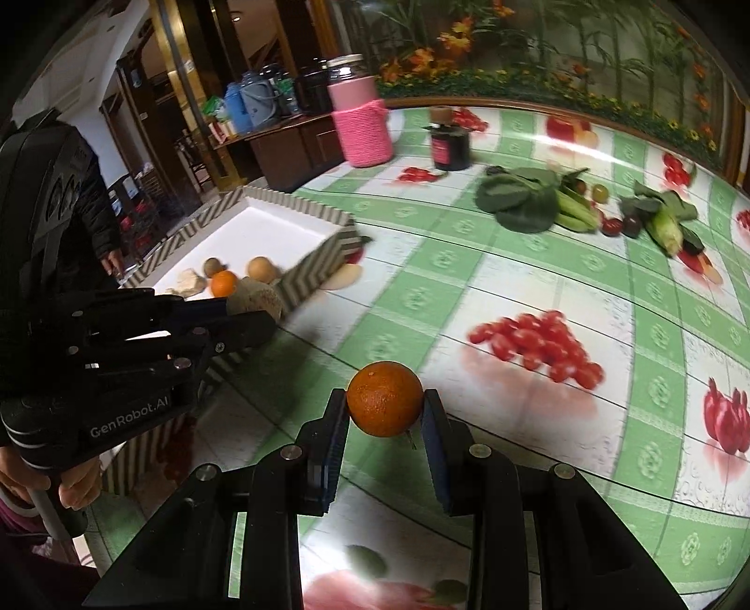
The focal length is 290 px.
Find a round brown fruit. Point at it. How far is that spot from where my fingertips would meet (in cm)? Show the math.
Where the fingertips would meet: pixel (385, 402), depth ~ 12.9 cm
Round brown fruit: pixel (384, 394), depth ~ 10.4 cm
Ahead = object depth - fingertip depth = 10.4 - 12.9 = -2.5 cm
Right of the fingertips ~ -0.1 cm
Down from the fingertips ~ -1.0 cm
Distance = sqrt(ahead**2 + right**2 + down**2) = sqrt((-2.5)**2 + (-0.1)**2 + (-1.0)**2) = 2.7 cm
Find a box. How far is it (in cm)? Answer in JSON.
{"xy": [253, 215], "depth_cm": 33.9}
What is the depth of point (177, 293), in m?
0.25
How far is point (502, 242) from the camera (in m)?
0.23
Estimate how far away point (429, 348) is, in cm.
18.3
